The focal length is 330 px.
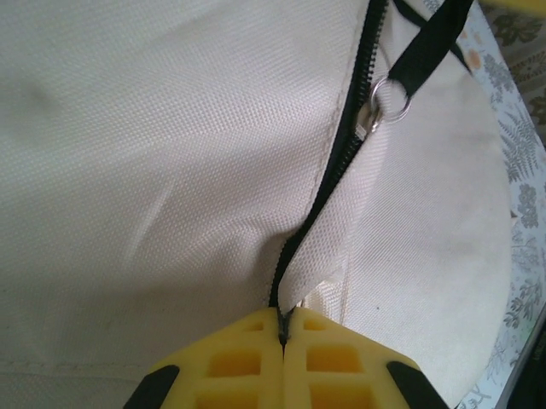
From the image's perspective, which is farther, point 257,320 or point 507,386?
point 507,386

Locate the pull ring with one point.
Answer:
[389,98]

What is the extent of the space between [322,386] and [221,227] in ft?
0.186

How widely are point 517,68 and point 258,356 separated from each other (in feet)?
2.127

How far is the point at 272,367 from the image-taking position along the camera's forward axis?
6.2 centimetres

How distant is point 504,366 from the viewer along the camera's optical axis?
0.329 m

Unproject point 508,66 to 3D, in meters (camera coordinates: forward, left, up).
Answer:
(0.532, -0.376, 0.224)

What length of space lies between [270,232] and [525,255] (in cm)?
43.0

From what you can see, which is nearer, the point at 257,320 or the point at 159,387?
the point at 159,387

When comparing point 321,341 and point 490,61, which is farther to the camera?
point 490,61

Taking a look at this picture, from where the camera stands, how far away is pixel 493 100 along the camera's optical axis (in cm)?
44.5

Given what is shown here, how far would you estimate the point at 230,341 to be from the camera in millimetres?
73

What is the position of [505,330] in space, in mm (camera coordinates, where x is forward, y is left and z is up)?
(343, -239, -131)

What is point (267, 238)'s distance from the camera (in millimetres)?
105

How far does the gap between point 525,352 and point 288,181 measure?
1.307ft

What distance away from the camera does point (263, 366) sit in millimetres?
63

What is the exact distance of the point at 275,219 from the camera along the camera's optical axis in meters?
0.104

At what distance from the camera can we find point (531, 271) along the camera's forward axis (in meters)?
0.401
